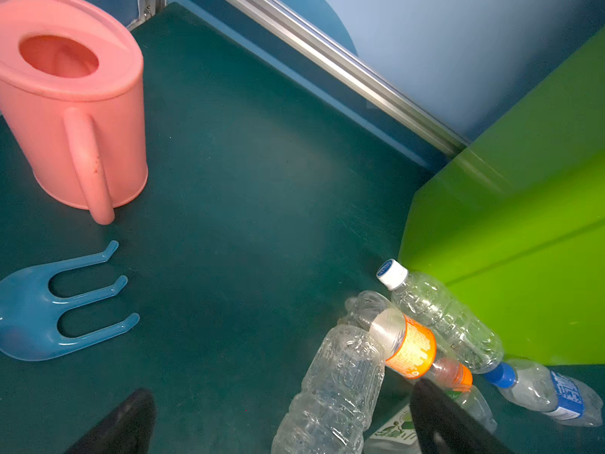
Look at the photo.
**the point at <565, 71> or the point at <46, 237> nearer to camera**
The point at <46, 237>.

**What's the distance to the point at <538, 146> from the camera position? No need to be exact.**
300 mm.

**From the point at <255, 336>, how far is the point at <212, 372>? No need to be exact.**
50 mm.

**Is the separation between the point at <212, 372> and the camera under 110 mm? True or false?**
False.

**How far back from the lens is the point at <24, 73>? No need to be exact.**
135 mm.

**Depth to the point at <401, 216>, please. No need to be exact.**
456 mm.

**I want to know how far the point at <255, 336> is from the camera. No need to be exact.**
242 mm.

